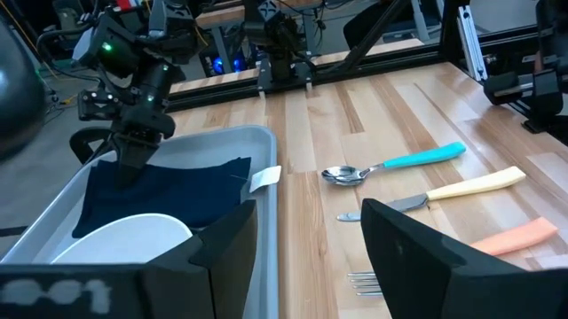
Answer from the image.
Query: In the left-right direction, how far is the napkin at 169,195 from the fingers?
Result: left by 184 millimeters
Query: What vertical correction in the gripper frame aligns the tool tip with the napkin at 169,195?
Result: down by 136 millimeters
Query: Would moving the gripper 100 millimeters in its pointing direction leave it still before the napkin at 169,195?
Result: yes
